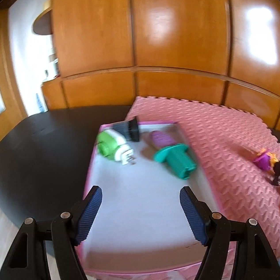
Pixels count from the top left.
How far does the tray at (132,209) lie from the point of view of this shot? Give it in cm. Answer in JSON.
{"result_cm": 18.0}
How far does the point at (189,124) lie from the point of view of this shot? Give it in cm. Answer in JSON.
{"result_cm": 37.1}
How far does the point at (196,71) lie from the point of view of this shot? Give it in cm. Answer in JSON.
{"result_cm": 44.1}
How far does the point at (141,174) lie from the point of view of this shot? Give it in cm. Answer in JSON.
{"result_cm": 23.3}
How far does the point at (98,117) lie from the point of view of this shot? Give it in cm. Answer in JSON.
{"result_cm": 48.1}
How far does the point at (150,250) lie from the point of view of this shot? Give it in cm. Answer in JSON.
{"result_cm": 13.0}
